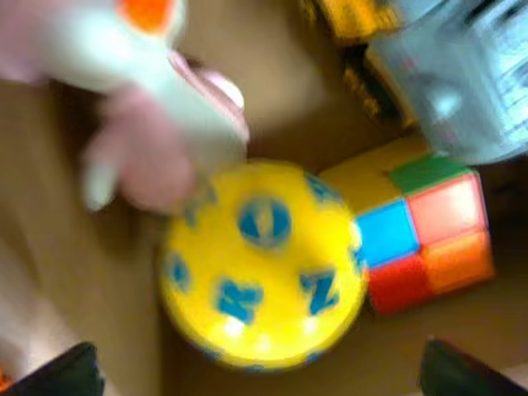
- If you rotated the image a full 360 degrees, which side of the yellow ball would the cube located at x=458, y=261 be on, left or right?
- right
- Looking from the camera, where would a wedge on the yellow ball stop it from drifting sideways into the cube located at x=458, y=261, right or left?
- right
